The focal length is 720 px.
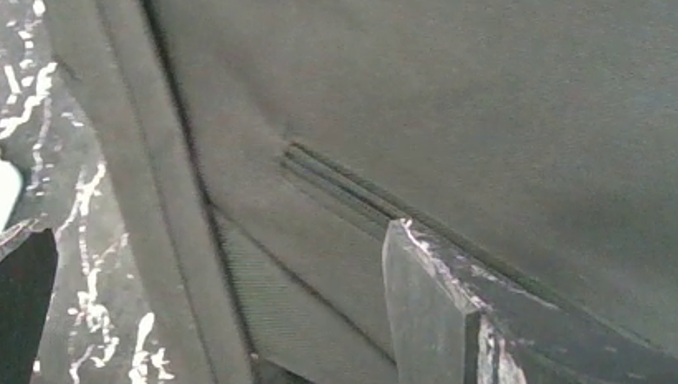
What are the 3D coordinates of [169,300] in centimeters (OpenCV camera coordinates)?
(-6.9, 4.3, 28.6)

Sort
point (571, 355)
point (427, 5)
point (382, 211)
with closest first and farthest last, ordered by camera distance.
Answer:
point (571, 355), point (427, 5), point (382, 211)

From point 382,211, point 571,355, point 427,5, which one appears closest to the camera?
point 571,355

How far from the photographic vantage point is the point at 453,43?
212 mm

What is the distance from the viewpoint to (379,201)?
0.24 m

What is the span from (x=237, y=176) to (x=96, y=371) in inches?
6.35

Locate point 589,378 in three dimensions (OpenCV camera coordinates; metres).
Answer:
(0.022, 0.017, 0.069)

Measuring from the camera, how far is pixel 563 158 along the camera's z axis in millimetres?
204

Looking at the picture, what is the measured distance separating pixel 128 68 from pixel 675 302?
0.21 m

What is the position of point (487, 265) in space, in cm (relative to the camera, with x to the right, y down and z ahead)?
(4.3, 2.2, 22.3)

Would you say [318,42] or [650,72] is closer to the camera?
[650,72]

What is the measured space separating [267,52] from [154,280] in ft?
0.35

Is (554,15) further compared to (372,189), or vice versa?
(372,189)

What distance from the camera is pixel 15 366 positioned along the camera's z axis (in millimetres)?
121

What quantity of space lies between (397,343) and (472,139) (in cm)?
9.3

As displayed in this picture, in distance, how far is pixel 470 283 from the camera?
10.7cm

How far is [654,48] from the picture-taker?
7.28 inches

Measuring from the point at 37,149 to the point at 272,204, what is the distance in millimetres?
182

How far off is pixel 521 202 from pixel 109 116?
0.17m

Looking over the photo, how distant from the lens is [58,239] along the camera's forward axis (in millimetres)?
372

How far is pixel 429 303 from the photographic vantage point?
116mm

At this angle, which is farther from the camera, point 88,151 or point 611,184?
point 88,151

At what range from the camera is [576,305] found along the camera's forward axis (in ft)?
0.69
